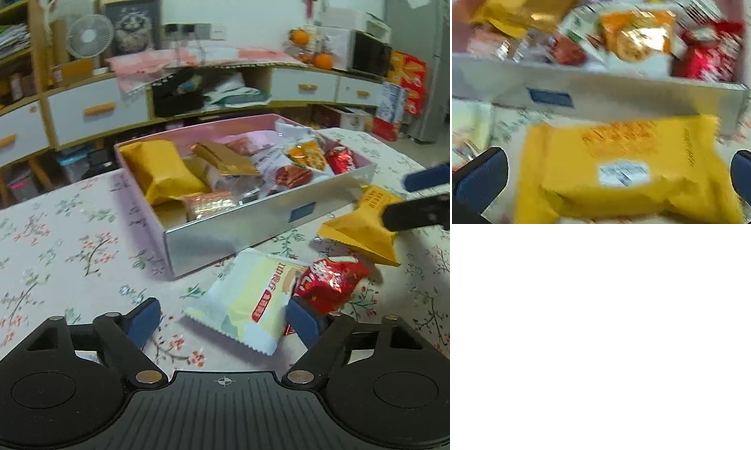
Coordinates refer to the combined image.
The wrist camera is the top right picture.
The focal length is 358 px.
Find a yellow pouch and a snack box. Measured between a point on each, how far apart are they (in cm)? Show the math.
Yellow pouch: at (625, 174), depth ≈ 16.2 cm
Snack box: at (582, 93), depth ≈ 22.3 cm
Offset in the image plane ≈ 4.3 cm
Depth offset = 22.3 − 16.2 = 6.1 cm
Distance = √(offset in the image plane² + depth offset²) = √(4.3² + 6.1²) = 7.5 cm
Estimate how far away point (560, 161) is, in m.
0.171
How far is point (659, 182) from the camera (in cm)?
16.0
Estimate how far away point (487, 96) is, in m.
0.253
